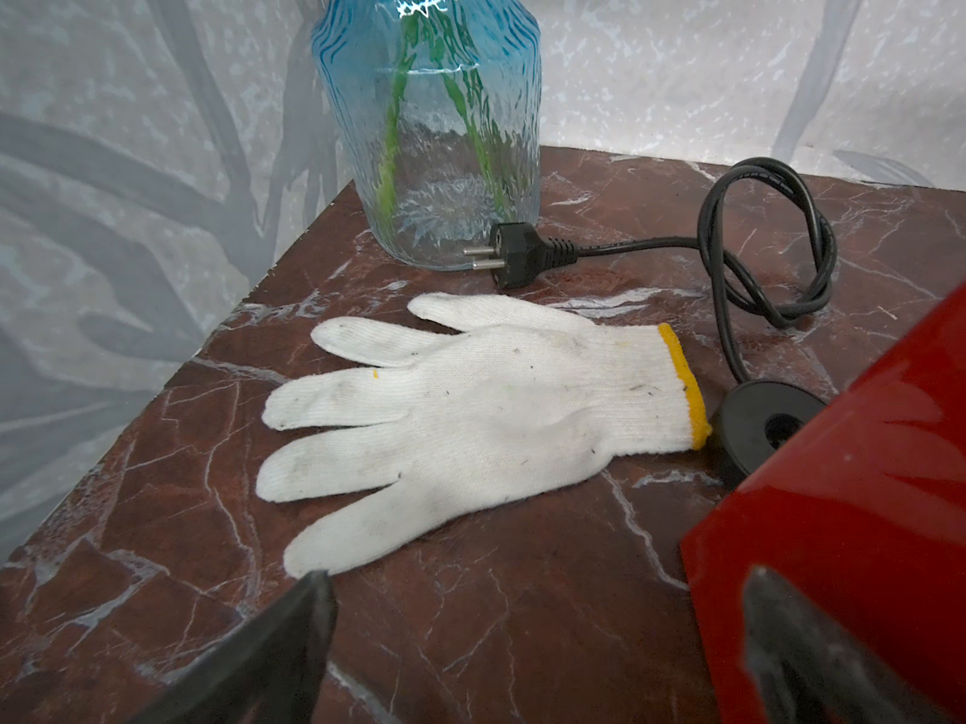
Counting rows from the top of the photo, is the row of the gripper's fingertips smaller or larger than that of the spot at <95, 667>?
Smaller.

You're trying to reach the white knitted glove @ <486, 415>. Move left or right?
Left.

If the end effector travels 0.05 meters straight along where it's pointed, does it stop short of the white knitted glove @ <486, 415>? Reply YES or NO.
YES.

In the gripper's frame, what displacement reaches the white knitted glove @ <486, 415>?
0.025 meters left, 0.022 meters down, 0.100 meters forward.

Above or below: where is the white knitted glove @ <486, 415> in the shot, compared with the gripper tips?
Above.

